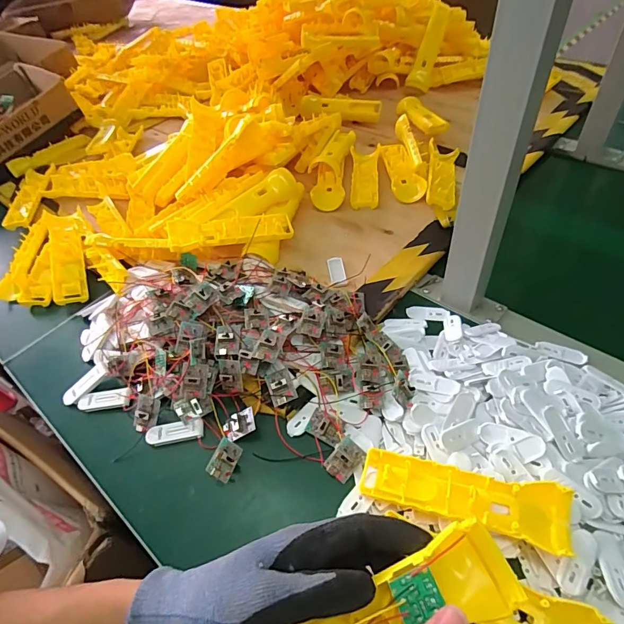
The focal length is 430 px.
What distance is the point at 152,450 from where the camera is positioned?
435mm

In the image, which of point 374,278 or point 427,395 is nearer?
point 427,395

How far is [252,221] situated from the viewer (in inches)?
22.65

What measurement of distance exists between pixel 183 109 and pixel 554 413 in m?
0.885

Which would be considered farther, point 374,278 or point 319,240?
point 319,240

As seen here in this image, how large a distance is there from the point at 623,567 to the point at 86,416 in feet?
1.673

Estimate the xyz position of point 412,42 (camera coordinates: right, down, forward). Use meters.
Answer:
(0.207, -0.557, 0.879)

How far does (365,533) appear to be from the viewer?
0.260 meters

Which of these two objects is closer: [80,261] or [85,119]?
[80,261]

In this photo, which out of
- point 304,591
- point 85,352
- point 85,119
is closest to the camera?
point 304,591

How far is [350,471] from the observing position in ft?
1.290

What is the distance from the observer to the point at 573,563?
0.319 meters

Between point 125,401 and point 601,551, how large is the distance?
17.83 inches

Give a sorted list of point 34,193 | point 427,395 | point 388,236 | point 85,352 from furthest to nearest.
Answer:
point 34,193
point 388,236
point 85,352
point 427,395

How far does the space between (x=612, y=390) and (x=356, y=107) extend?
0.648 meters

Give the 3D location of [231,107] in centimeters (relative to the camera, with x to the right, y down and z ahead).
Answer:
(-13.8, -35.3, 73.5)

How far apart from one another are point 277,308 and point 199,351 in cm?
10.7

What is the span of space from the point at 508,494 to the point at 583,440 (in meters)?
0.089

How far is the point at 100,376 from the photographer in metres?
0.485

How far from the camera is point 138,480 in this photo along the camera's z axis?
16.52 inches

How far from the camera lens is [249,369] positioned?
17.47 inches

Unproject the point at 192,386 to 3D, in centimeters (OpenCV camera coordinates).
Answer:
(-12.3, 7.6, 43.6)

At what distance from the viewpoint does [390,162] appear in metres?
0.691
